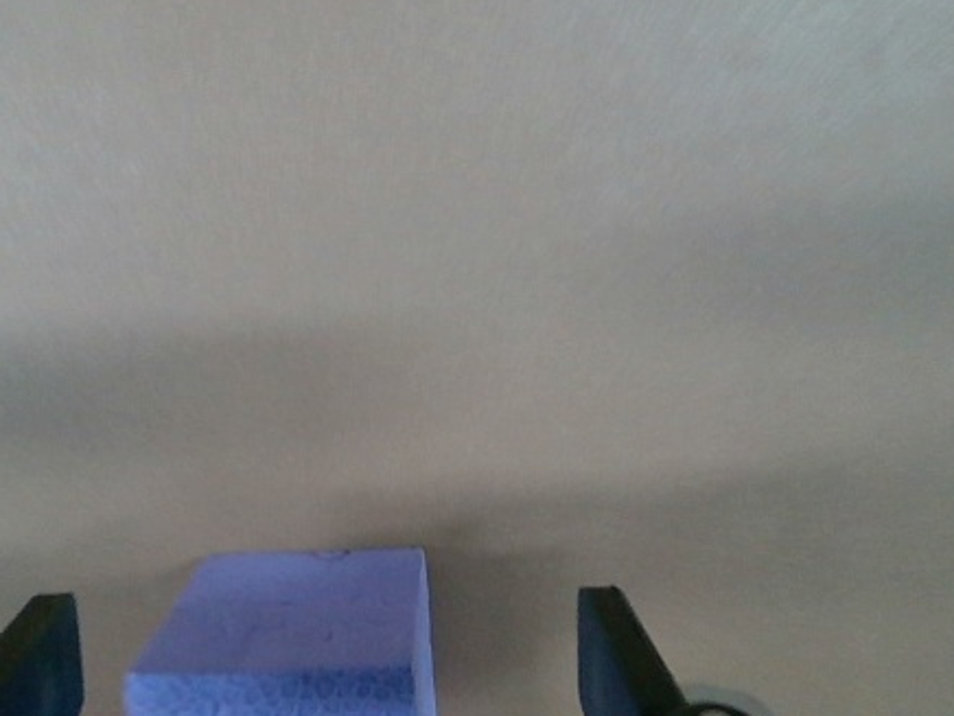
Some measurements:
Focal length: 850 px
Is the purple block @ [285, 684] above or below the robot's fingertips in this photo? below
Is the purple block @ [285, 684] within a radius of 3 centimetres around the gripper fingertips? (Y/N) Y
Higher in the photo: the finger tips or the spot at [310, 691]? the finger tips
